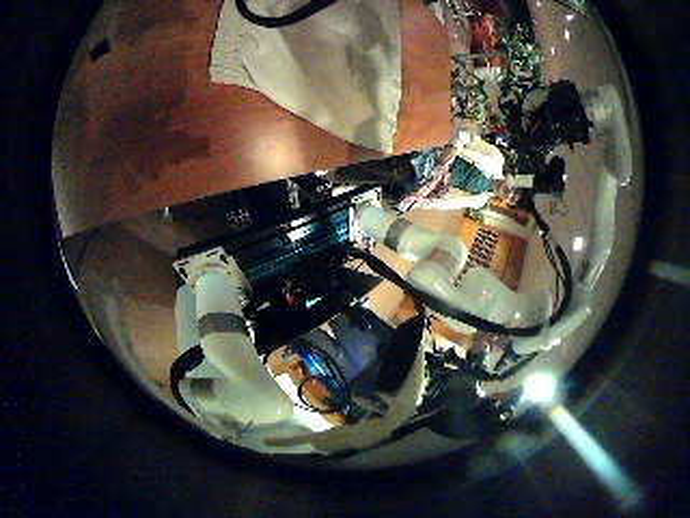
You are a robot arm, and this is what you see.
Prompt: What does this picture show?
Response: A round fisheye view of a brown wooden surface with a pale cloth on it, next to white robot arms, black cables and assorted clutter.

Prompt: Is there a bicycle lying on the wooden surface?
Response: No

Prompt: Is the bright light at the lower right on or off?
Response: On

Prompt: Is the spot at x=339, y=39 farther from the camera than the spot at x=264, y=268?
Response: no

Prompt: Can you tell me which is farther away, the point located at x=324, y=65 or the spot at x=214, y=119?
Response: the point located at x=324, y=65

